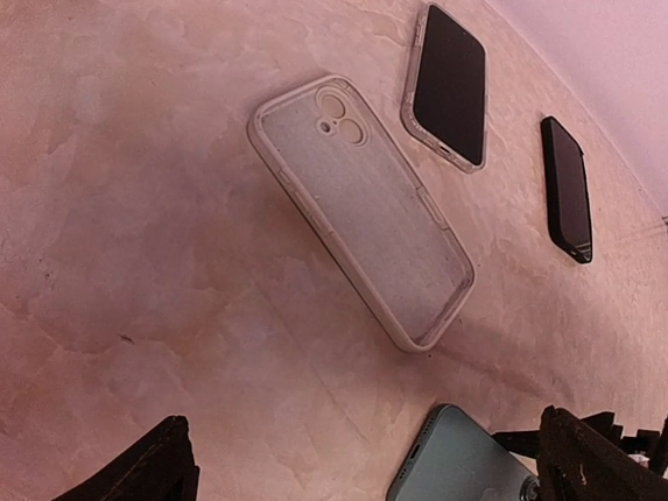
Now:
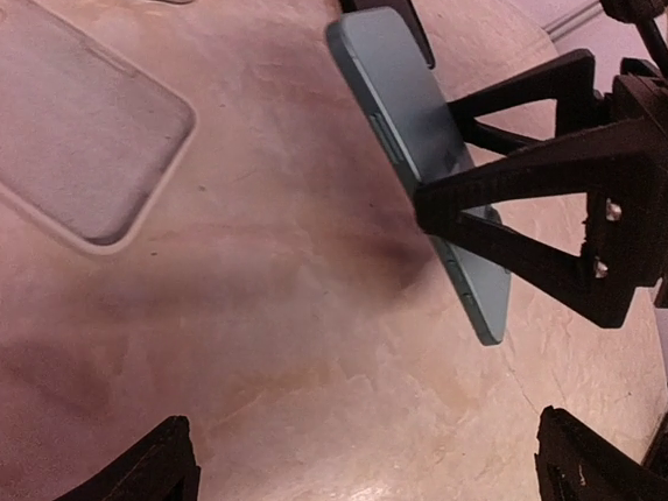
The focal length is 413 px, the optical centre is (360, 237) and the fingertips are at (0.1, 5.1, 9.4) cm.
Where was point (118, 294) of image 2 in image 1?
[407, 376]
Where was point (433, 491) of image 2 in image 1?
out of view
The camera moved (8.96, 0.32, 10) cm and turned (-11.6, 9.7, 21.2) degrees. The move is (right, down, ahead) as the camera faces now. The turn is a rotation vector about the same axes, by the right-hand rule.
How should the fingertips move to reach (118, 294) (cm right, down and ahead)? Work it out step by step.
Match in image 1: (407, 376)
Lens distortion: too large to triangulate
Depth ~ 12.4 cm
Right of the camera ~ -8.3 cm
Down from the camera ~ 2.0 cm
Offset = (right, down, depth) - fingertips = (-8.3, 2.0, 12.4) - (0.1, 5.1, 9.4) = (-8.4, -3.1, 3.0) cm
Between the fingers? no
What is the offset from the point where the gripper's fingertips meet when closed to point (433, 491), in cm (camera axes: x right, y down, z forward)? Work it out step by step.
Match in image 1: out of view, so can't triangulate
Depth ~ 17.7 cm
Right of the camera ~ 3.6 cm
Down from the camera ~ 12.7 cm
Offset = (right, down, depth) - fingertips = (3.6, 12.7, 17.7) - (0.1, 5.1, 9.4) = (3.5, 7.6, 8.3) cm
Between the fingers? no
